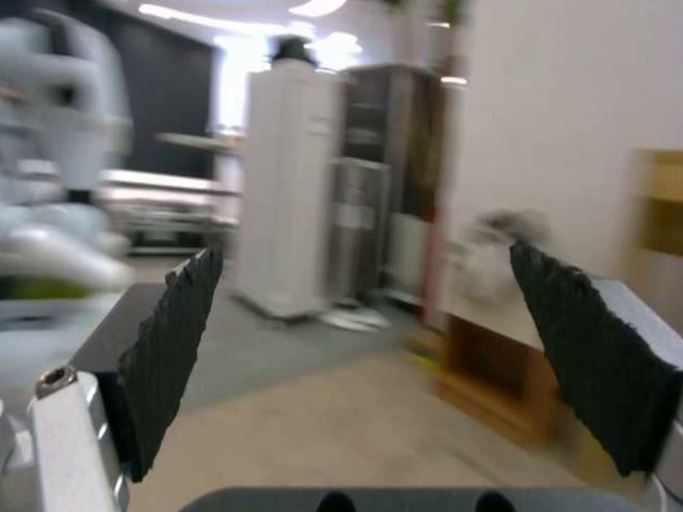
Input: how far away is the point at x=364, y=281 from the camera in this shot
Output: That's 236.2 centimeters.
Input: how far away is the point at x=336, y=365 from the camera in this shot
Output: That's 161.0 centimeters.
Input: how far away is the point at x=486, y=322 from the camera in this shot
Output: That's 130.5 centimeters.
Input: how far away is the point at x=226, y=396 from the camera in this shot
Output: That's 126.3 centimeters.
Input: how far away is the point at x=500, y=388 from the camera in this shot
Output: That's 143.5 centimeters.
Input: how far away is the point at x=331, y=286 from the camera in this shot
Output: That's 232.8 centimeters.
